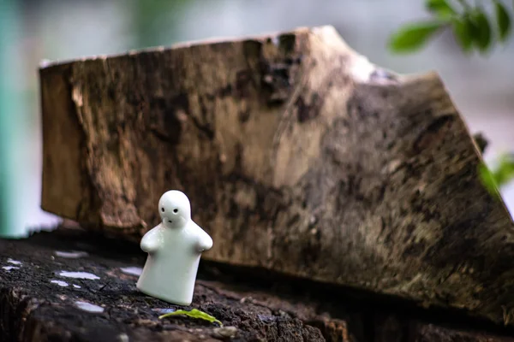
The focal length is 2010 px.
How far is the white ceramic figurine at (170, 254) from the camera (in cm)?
150.5
